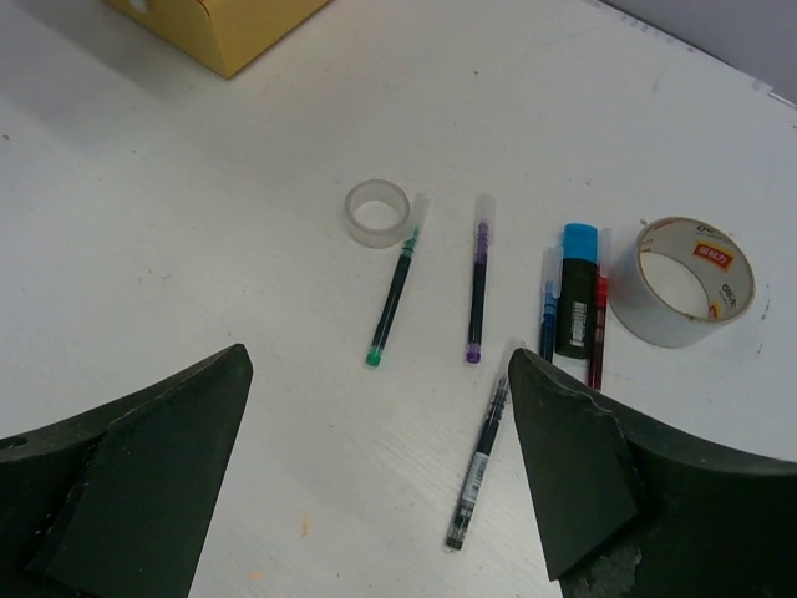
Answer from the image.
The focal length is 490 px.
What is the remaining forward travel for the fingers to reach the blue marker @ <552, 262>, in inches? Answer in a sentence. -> It's 7.3 inches.
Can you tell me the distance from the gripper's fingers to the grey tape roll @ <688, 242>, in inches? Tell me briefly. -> Around 12.5 inches, I'd say.
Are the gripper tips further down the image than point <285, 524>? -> No.
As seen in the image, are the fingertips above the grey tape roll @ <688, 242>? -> No.
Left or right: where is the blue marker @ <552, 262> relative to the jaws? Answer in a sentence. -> I'm going with right.
